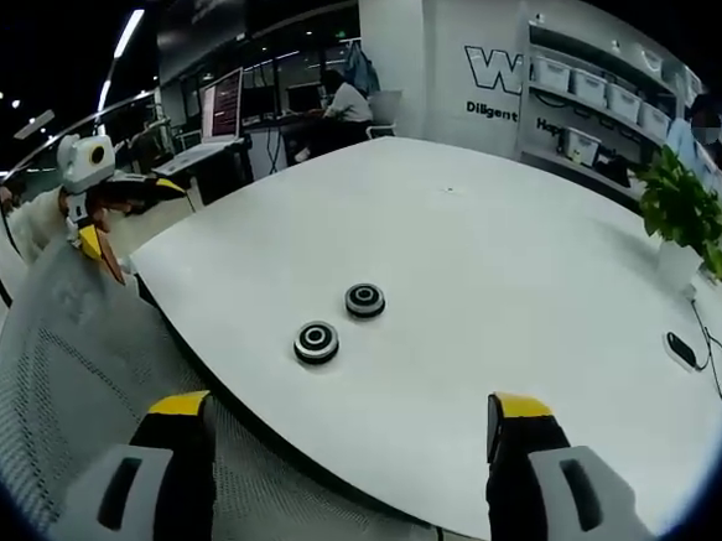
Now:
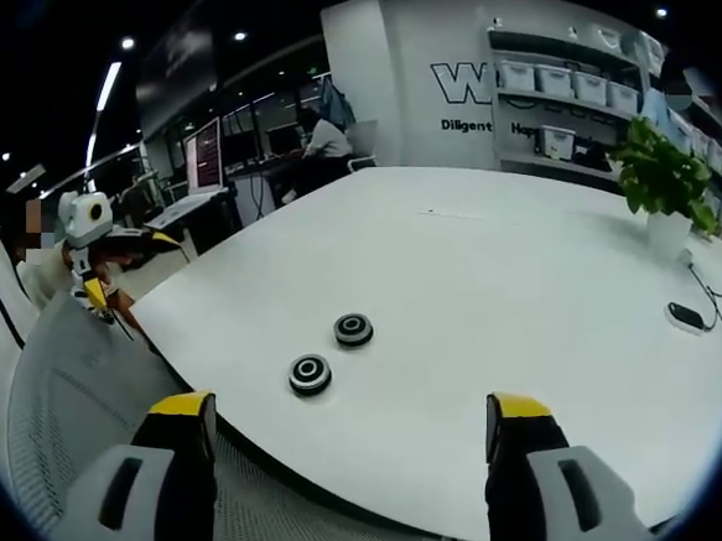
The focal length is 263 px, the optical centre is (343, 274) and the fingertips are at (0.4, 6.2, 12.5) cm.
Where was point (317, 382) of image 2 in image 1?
[324, 352]
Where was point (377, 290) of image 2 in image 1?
[391, 262]
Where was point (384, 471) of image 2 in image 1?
[386, 454]
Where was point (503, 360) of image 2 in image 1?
[509, 355]
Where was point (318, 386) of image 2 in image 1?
[325, 356]
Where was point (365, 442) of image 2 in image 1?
[369, 422]
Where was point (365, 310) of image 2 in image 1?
[378, 280]
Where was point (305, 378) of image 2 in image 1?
[311, 346]
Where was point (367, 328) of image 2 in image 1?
[379, 301]
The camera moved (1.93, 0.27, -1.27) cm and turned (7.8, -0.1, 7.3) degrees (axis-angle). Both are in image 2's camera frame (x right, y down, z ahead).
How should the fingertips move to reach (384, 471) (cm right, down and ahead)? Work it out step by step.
In image 1: (386, 454)
Lens distortion: too large to triangulate
Depth ≈ 16.3 cm
Right of the camera ≈ 3.2 cm
Down from the camera ≈ 15.5 cm
From the fingertips = (right, down, depth) − fingertips = (3.2, 15.5, 16.3) − (0.4, 6.2, 12.5) = (2.8, 9.3, 3.8) cm
Is that point where the fingertips would close? no
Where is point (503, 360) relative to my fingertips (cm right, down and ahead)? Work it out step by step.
In image 1: (509, 355)
Lens distortion: too large to triangulate
Depth ≈ 22.6 cm
Right of the camera ≈ 16.6 cm
Down from the camera ≈ 9.0 cm
From the fingertips = (right, down, depth) − fingertips = (16.6, 9.0, 22.6) − (0.4, 6.2, 12.5) = (16.2, 2.8, 10.1) cm
Is that point where the fingertips would close? no
